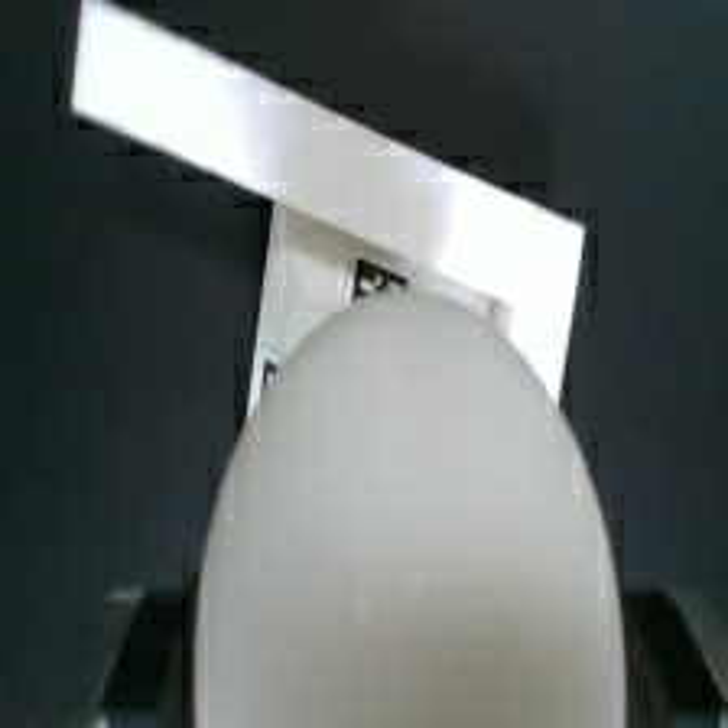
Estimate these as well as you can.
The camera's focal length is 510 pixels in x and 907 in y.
Seen from the camera, the point at <664, 76> lies at a depth of 20.2 centimetres.
The distance between the lens and the point at <362, 66> is 19.6 centimetres.
In the real scene, the point at <34, 235> and the point at <53, 277> are separated by 1.1 centimetres, point to point.
The camera sees the point at <53, 277> at a depth of 19.6 centimetres.
The range from the camera to the point at <34, 235> is 19.5 centimetres.
The z-distance from the camera to the point at <479, 115> is 19.9 centimetres.
